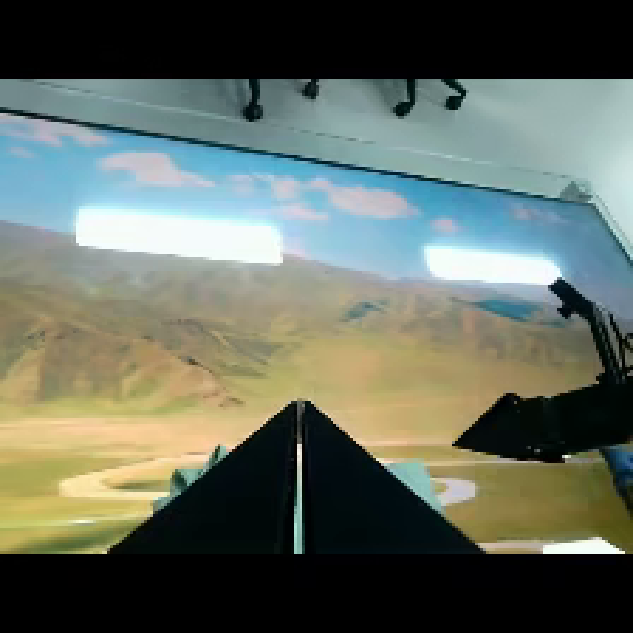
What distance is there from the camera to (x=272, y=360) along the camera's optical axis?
0.80 meters

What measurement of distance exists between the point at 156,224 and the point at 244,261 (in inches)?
4.75

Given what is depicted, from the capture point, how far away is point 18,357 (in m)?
0.69

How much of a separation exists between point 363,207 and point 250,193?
18.5cm

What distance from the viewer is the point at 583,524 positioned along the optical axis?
2.704ft

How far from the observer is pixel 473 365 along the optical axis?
0.92 m

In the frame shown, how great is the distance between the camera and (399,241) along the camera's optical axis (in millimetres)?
1027

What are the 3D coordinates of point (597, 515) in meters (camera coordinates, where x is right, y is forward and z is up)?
(0.375, 0.841, -0.234)

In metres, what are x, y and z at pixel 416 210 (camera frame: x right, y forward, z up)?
(0.196, 1.091, 0.188)

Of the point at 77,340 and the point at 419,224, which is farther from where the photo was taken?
the point at 419,224

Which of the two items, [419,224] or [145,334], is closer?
[145,334]

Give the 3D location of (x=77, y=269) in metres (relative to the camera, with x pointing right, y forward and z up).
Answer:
(-0.249, 0.779, 0.066)

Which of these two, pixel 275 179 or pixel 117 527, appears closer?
pixel 117 527

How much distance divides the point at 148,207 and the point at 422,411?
43.5 cm

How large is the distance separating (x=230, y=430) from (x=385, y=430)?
0.19 metres

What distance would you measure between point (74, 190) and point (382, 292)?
1.401ft

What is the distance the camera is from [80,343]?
0.72m

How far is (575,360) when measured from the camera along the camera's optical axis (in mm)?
1008

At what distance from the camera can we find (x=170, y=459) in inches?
26.71

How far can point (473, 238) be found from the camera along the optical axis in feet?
3.61

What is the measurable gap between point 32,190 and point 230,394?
0.35 meters
